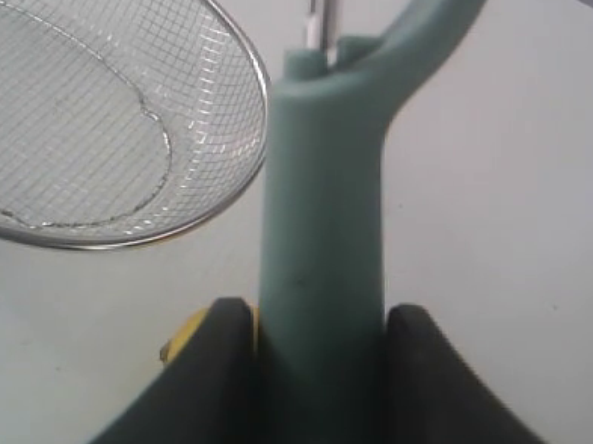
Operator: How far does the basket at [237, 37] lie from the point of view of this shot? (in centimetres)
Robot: 42.6 cm
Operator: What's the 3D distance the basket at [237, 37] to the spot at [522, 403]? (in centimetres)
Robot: 26.5 cm
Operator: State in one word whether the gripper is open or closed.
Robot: Open
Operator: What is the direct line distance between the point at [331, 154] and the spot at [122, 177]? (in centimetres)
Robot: 34.0 cm
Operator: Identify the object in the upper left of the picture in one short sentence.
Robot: It is a round wire mesh strainer with a metal rim.
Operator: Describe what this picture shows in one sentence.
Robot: A dark gripper is around a teal-handled utensil above a pale surface, with a round metal mesh strainer and a partly hidden yellow object nearby.
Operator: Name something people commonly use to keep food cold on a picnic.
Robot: A cooler with ice packs
